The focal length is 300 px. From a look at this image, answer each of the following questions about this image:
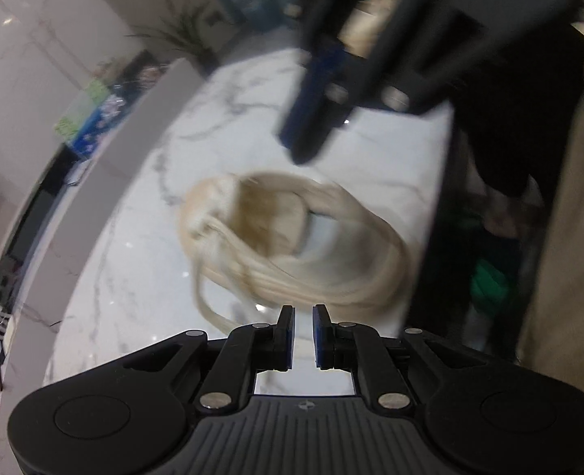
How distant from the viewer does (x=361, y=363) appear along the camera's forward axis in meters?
0.081

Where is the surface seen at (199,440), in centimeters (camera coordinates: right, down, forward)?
(-1.6, 3.5, 4.2)

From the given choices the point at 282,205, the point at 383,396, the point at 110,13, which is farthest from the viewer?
the point at 110,13

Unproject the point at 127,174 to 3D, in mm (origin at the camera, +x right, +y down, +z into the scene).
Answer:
(-833, -314, 1351)

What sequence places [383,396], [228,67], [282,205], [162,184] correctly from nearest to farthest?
[383,396] → [282,205] → [162,184] → [228,67]

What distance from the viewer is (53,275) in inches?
43.54

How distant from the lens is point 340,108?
99 mm

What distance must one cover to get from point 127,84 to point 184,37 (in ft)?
1.467

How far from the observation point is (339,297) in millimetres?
181

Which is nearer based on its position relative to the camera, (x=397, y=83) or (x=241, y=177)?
(x=397, y=83)

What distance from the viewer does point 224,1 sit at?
5.692 ft

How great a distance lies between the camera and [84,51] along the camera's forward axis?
114.1cm

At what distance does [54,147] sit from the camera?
119.3 centimetres

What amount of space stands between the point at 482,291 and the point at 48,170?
1.873 metres

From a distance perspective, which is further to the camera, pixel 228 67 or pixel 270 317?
pixel 228 67

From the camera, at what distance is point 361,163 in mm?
294

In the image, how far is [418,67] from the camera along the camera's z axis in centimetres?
6.6

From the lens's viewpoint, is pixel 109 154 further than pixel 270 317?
Yes

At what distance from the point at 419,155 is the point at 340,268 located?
167 mm

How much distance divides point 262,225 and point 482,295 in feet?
1.419

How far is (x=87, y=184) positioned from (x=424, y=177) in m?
1.458

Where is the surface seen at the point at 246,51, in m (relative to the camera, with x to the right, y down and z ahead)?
(-0.317, -1.254, 1.767)

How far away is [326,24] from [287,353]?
0.135 m
